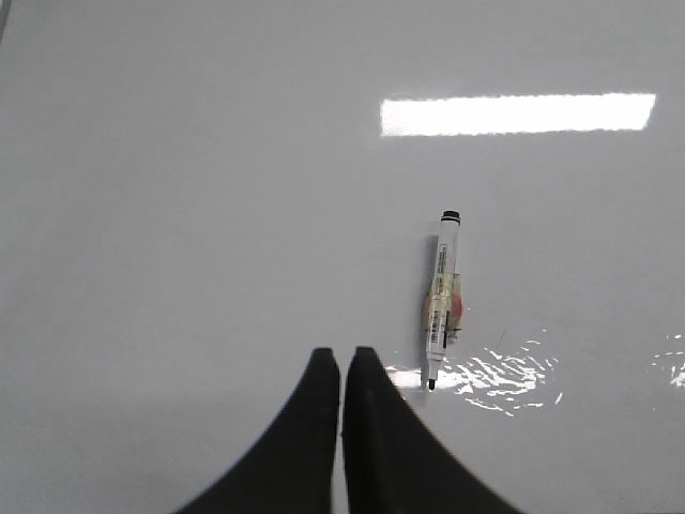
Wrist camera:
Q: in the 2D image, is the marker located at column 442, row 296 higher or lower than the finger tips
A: In the 2D image, the marker located at column 442, row 296 appears higher than the finger tips.
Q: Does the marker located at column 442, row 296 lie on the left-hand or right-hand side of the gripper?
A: The answer is right.
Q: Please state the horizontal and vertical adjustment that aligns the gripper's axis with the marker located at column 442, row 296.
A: Move the gripper 7.9 cm to the right and 11.2 cm down.
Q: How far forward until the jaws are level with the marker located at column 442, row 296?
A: It's 26.1 cm.
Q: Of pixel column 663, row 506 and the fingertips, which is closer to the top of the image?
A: The fingertips are closer to the top edge than pixel column 663, row 506.
